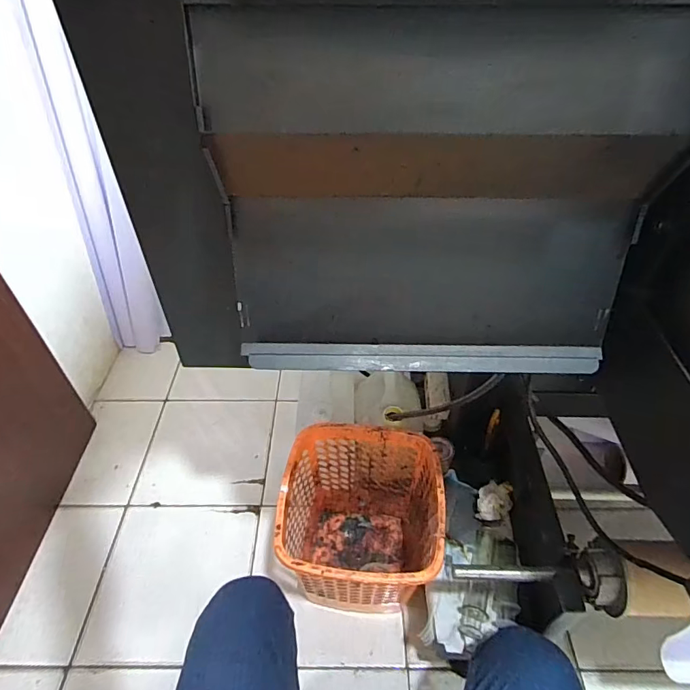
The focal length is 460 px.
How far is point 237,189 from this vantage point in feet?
1.222

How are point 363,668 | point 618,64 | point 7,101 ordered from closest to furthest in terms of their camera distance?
point 618,64
point 363,668
point 7,101

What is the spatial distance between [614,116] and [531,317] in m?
0.193

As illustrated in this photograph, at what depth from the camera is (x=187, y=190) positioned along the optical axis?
1.341 ft

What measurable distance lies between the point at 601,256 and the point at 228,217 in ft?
1.111

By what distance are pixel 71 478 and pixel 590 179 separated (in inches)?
48.92

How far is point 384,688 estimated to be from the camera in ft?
2.585

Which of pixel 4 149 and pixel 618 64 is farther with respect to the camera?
pixel 4 149

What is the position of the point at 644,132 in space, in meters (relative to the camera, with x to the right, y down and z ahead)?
(0.210, -0.149, 0.320)

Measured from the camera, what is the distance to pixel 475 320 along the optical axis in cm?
47.4

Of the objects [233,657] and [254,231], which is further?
[233,657]

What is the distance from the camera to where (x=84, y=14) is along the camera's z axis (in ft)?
1.076

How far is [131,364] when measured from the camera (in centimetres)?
143.6

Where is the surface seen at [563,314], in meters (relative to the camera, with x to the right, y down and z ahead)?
(0.217, -0.031, 0.451)

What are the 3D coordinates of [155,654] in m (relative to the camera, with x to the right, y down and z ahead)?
(-0.358, 0.584, 0.860)

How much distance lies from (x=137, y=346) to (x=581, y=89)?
1.457 metres

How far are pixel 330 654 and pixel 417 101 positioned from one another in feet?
3.009

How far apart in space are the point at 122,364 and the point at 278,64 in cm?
130.7

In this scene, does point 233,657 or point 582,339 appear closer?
point 582,339

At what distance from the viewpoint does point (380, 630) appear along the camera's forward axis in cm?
86.4

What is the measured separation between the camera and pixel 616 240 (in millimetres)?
406

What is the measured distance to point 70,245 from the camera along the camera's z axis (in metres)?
1.212

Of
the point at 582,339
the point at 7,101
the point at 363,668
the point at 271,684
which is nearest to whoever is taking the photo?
the point at 582,339
